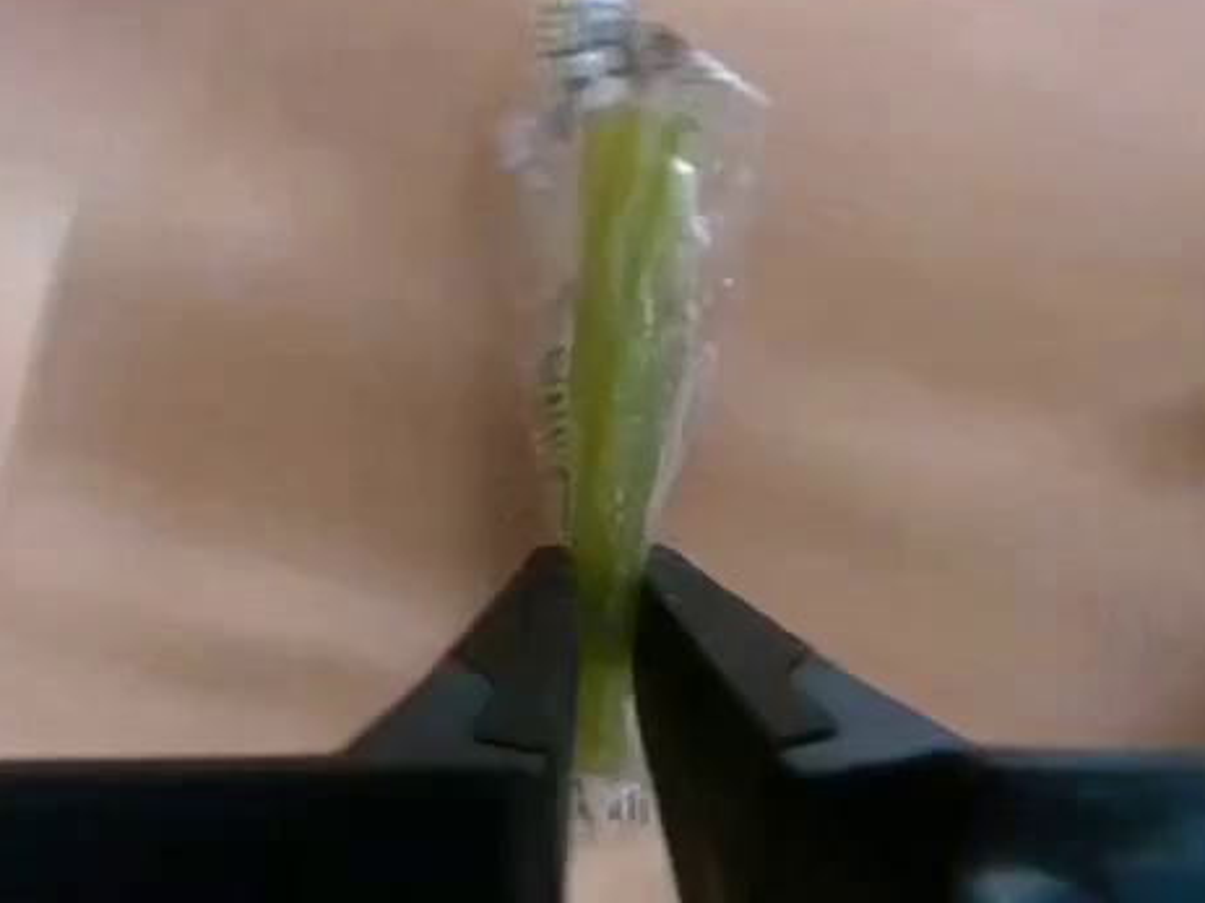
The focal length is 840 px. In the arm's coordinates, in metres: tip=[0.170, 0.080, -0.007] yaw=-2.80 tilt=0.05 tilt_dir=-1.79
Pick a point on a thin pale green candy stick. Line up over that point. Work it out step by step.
Thin pale green candy stick: pixel (612, 357)
Where the gripper would land: (604, 539)
Gap right in the image ≈ -0.002 m
Gap up in the image ≈ 0.030 m
Image right, in the arm's axes = (cos(yaw), sin(yaw)) = (cos(-2.80), sin(-2.80)) = (-0.942, -0.335)
Image up, in the arm's axes = (-sin(yaw), cos(yaw)) = (0.335, -0.942)
Move = gap right * image right + gap up * image up = -0.002 * (-0.942, -0.335) + 0.030 * (0.335, -0.942) = (0.012, -0.028) m
Target = tip + move = (0.170, 0.080) + (0.012, -0.028) = (0.182, 0.052) m
Length of the move = sqrt(0.012^2 + (-0.028)^2) = 0.030 m
Already lined up (within 0.02 m)? 0.030 >= 0.02, so no
